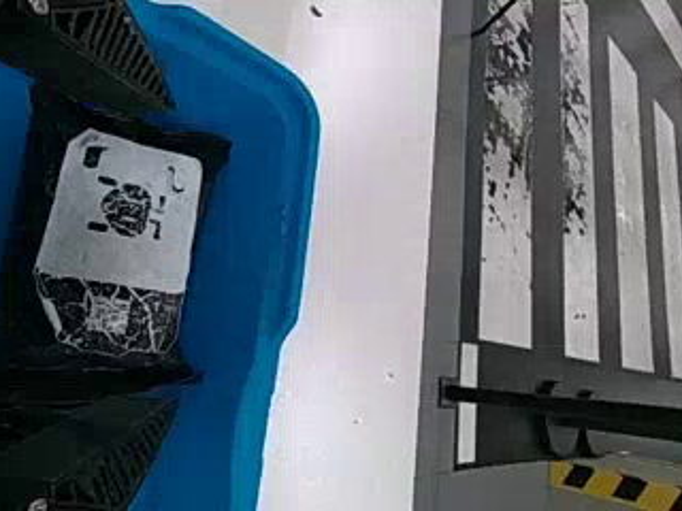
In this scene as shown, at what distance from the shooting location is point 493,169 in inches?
76.37

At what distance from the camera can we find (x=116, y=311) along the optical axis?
0.616ft

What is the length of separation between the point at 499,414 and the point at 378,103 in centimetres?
166.2

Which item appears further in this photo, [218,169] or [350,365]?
[350,365]

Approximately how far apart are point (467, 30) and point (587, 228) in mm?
1278

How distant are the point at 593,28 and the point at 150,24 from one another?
3591 millimetres

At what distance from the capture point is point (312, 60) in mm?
330

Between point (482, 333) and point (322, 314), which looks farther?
point (482, 333)

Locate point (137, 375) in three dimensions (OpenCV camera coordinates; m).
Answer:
(-0.088, 0.052, 0.200)

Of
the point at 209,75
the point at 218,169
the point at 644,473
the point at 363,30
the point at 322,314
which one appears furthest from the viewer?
the point at 644,473

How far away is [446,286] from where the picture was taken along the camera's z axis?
64.18 inches

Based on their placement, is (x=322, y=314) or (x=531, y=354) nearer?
(x=322, y=314)

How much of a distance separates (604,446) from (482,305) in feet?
3.950

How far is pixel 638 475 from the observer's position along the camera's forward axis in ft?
5.806

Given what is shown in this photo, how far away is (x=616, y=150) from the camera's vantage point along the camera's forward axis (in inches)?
118.15

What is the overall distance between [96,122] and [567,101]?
9.357 ft

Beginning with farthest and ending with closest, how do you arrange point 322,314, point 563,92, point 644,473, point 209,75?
1. point 563,92
2. point 644,473
3. point 322,314
4. point 209,75

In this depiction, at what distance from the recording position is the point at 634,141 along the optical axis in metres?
3.279

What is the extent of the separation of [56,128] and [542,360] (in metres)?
2.138

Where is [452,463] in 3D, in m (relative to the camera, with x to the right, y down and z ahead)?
(0.373, 0.694, 1.535)

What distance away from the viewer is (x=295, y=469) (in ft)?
0.925

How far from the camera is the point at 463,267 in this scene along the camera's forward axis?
1.707 m

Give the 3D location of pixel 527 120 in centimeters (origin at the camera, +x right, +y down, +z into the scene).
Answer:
(89.8, -65.3, 220.4)
